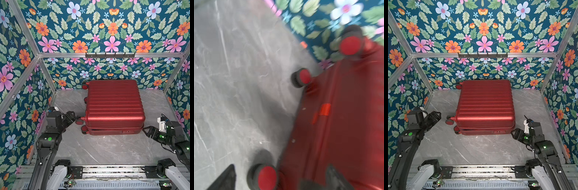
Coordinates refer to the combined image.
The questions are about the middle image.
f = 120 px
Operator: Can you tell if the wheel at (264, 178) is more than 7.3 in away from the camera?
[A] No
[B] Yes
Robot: B
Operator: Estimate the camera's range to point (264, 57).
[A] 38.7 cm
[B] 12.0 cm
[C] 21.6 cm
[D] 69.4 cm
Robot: A
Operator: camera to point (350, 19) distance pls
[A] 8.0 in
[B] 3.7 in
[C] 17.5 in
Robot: C
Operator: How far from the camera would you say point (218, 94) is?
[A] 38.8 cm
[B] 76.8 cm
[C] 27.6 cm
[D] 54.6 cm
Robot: C
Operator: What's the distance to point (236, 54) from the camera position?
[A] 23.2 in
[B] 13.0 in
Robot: B
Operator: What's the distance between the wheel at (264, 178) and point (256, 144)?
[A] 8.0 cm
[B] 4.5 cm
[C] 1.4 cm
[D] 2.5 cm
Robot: A
